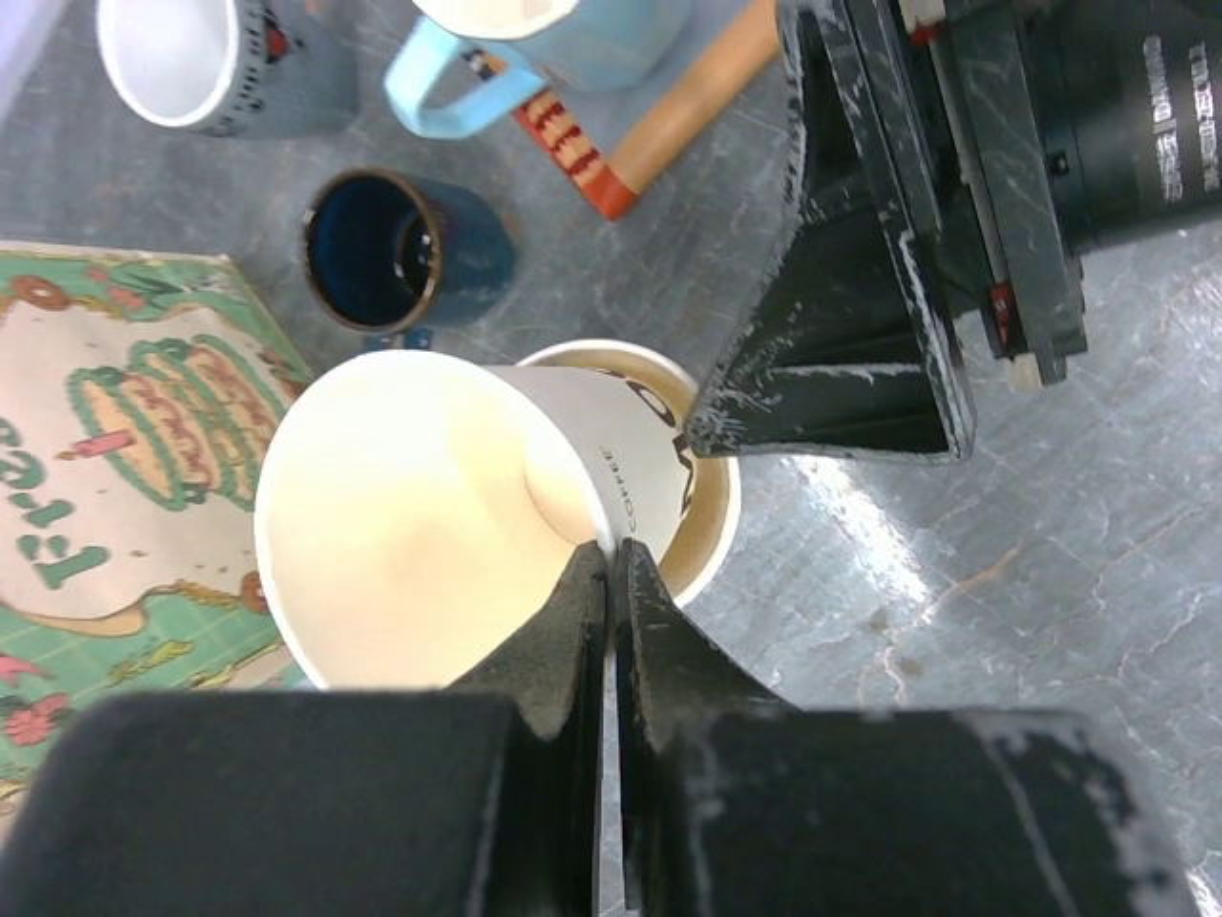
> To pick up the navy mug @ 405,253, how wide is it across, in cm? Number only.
5.6
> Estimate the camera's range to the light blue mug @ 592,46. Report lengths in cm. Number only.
24.3
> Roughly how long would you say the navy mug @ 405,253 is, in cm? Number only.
8.5
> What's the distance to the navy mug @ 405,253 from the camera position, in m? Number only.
0.352
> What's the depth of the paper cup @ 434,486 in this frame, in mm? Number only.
201
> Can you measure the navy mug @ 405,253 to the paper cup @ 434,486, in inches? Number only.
7.5
